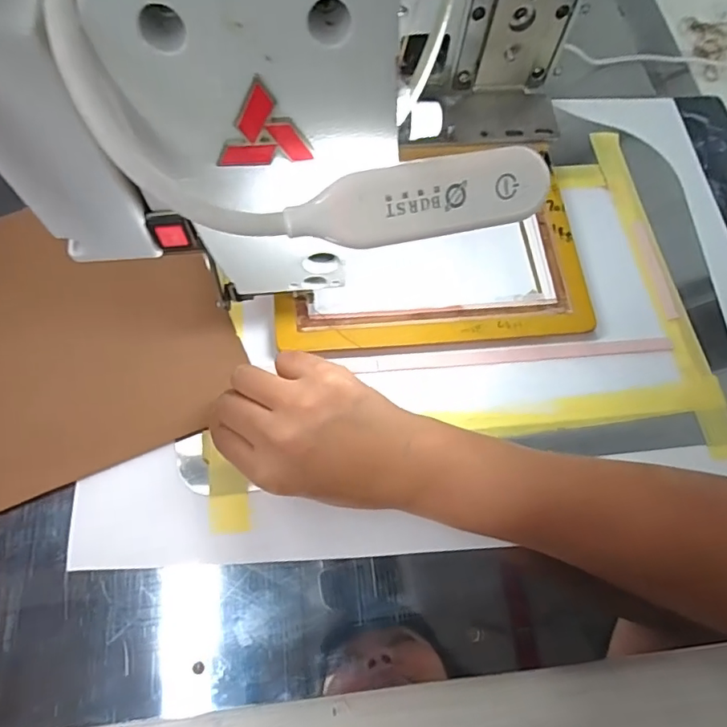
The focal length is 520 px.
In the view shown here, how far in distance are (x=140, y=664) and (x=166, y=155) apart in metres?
0.278

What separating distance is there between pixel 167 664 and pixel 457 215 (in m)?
0.290

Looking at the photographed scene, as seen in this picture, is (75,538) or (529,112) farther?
(529,112)

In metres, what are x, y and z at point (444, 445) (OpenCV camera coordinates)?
(0.045, 0.046, 0.287)

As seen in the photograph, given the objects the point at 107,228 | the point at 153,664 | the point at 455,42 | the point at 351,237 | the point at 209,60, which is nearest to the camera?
the point at 209,60

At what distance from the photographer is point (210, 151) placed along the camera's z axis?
0.192 metres

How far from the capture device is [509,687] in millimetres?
314

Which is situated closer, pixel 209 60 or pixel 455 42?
pixel 209 60

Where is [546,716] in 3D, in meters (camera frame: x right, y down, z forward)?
(0.109, 0.209, 0.307)

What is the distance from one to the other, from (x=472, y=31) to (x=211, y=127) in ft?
1.008

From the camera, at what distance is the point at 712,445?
0.360 metres

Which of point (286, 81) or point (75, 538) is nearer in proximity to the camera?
point (286, 81)

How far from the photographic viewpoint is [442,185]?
199 millimetres

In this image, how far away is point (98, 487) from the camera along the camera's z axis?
1.086 ft

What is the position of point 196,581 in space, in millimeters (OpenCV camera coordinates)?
(-100, 130, 310)

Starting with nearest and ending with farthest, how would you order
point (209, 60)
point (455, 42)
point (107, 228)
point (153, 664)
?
point (209, 60)
point (107, 228)
point (153, 664)
point (455, 42)

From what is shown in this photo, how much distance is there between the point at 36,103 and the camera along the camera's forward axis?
175 mm

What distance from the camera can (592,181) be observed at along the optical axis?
455 millimetres

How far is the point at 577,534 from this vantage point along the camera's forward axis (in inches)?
11.01

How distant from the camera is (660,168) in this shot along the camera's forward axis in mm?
464

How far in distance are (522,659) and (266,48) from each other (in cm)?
64.6

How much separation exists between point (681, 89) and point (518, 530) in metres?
0.508

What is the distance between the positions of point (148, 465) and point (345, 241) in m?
0.224
